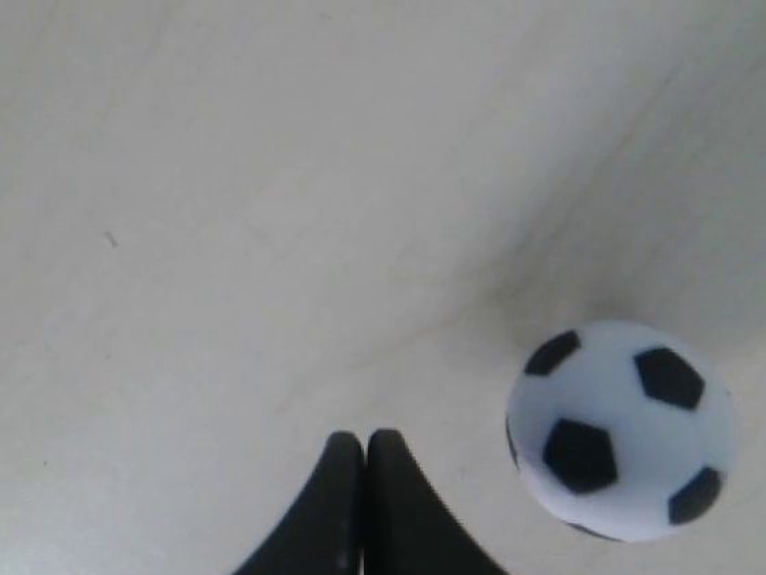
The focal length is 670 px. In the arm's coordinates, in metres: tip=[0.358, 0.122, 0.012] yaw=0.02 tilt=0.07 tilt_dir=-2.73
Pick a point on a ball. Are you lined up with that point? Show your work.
Ball: pixel (623, 418)
Where the gripper would land: (373, 421)
Offset right in the image ≈ 0.037 m
Offset up in the image ≈ 0.023 m
Image right, in the arm's axes = (cos(yaw), sin(yaw)) = (cos(0.02), sin(0.02)) = (1.000, 0.020)
Image up, in the arm's axes = (-sin(yaw), cos(yaw)) = (-0.020, 1.000)
Move = offset right × image right + offset up × image up = 0.037 × (1.000, 0.020) + 0.023 × (-0.020, 1.000) = (0.037, 0.024) m
Target = tip + move = (0.358, 0.122) + (0.037, 0.024) = (0.395, 0.146) m
Length of the move = √(0.037² + 0.024²) = 0.044 m
Lined up (within 0.02 m)? 0.044 ≥ 0.02, so no
